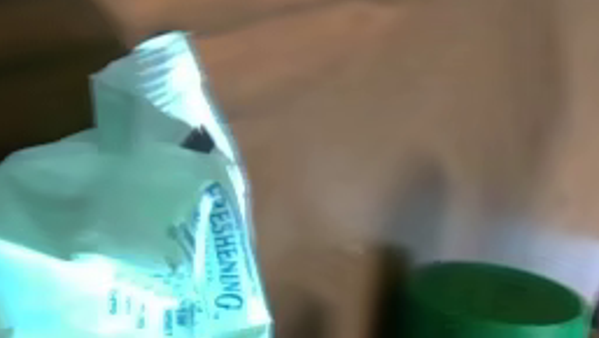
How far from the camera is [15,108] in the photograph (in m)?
0.123

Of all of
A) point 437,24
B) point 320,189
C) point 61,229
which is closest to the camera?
point 61,229

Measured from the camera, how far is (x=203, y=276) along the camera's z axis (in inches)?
3.59

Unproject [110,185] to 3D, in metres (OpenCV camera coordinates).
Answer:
(-0.023, 0.002, 0.093)

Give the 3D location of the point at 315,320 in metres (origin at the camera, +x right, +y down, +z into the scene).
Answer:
(0.005, 0.048, 0.235)

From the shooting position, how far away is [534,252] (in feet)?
1.660

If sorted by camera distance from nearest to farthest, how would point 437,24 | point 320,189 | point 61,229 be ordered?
1. point 61,229
2. point 320,189
3. point 437,24

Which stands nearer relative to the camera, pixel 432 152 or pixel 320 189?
pixel 320 189

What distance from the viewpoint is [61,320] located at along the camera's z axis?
0.079 metres

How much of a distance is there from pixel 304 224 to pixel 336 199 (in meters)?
0.019

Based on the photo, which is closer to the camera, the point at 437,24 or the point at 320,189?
the point at 320,189

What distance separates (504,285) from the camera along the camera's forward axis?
0.279 metres

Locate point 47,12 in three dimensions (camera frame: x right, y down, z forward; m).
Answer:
(-0.042, -0.026, 0.126)

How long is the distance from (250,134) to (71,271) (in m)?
0.109

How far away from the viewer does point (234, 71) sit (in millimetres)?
175

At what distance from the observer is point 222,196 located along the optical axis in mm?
96

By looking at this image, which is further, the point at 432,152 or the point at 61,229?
the point at 432,152

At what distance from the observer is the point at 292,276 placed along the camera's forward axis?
0.713ft

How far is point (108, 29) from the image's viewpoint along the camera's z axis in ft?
0.454

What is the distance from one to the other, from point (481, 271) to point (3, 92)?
0.213 m

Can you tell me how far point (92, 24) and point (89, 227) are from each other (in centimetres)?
6.1

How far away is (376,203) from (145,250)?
0.595ft

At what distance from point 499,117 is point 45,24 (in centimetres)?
28.3
